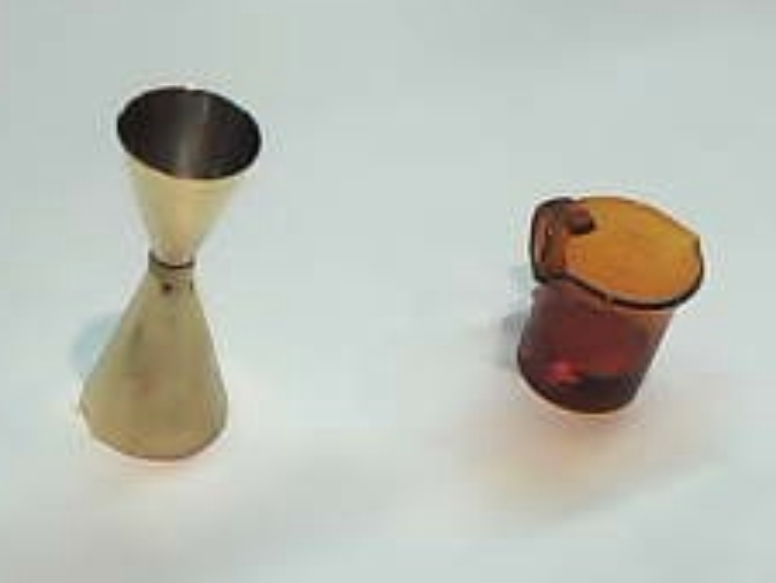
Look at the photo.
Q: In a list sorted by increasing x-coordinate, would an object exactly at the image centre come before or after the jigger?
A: after
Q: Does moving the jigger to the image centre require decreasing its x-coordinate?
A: no
